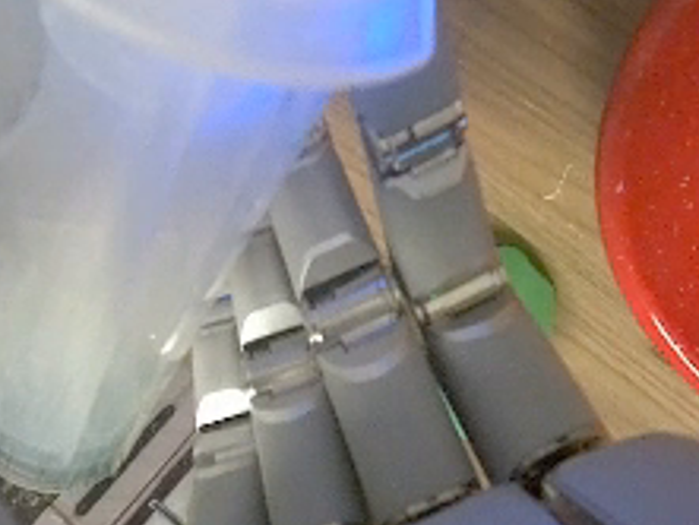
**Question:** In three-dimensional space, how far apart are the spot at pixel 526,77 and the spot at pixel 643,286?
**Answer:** 3.4 inches

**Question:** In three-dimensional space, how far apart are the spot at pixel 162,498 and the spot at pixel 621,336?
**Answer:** 17.6 inches

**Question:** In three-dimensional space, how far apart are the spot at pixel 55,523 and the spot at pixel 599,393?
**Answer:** 18.6 inches

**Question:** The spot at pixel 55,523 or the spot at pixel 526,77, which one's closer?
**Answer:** The spot at pixel 526,77

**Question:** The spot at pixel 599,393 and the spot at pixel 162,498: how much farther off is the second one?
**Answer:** 10.9 inches

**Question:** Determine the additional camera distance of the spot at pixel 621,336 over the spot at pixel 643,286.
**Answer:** 3.6 inches

